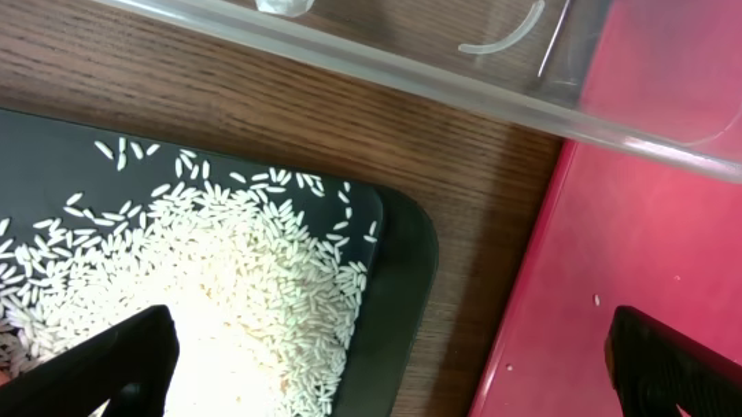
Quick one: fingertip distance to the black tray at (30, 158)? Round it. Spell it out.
Five inches.
